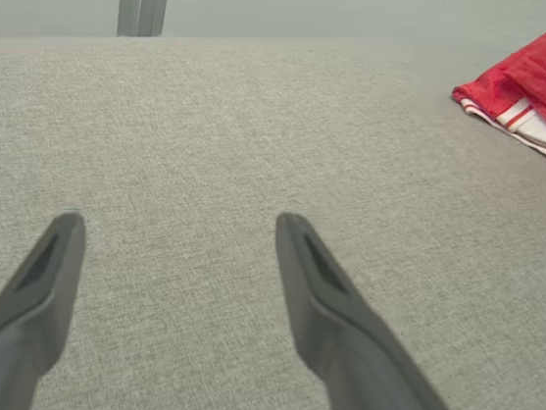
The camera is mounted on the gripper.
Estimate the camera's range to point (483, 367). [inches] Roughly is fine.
9
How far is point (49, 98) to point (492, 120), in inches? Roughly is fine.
13
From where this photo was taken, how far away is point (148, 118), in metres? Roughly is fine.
0.28
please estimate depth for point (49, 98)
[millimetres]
267
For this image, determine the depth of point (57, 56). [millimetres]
319
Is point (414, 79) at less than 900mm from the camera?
Yes.
